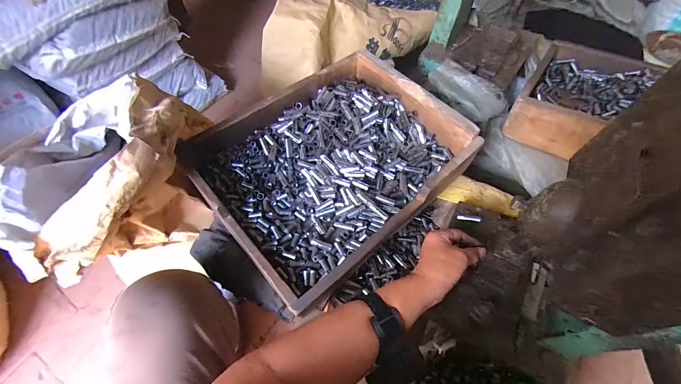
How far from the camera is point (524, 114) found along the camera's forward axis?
1.943ft

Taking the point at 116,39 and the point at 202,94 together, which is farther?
the point at 202,94

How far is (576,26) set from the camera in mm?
1102

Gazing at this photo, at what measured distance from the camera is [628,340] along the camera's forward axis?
0.328m

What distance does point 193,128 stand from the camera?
67.4 cm

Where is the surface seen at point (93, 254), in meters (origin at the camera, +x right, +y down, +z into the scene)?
(-0.336, 0.085, 0.398)

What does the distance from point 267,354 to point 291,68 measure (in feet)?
2.479

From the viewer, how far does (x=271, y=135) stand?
0.592 metres

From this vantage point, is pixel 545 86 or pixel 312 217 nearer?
pixel 312 217

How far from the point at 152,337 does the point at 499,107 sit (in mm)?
720

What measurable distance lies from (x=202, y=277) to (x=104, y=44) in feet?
2.427

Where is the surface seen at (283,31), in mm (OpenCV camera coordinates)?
(-154, -435, 795)

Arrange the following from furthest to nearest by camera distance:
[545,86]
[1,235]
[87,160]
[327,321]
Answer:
[545,86] → [87,160] → [1,235] → [327,321]

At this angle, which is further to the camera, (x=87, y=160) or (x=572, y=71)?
(x=572, y=71)

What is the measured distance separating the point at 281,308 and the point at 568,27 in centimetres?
141.6

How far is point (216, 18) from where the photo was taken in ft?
5.025

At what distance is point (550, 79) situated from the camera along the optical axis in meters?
0.708

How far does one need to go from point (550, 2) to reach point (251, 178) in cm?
130.9

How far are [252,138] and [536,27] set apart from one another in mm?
1253

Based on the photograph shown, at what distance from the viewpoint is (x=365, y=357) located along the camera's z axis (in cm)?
31.6

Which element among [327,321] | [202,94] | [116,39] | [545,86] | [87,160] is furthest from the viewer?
[202,94]

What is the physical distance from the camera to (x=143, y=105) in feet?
1.554

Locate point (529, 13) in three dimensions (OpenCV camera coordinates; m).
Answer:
(0.742, -0.700, 1.153)
